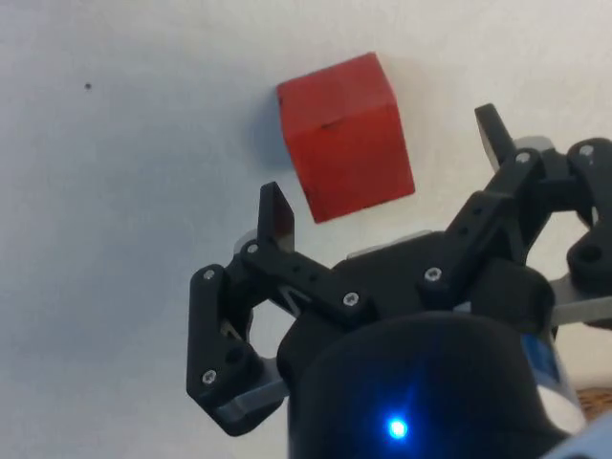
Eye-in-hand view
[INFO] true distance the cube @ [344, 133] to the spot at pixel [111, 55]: 0.11 m
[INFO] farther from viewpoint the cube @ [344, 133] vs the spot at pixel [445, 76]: The spot at pixel [445, 76]
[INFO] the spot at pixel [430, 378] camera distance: 0.11 m
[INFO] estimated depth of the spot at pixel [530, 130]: 0.31 m
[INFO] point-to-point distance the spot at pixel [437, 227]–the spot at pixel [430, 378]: 0.24 m
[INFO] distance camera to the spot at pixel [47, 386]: 0.39 m
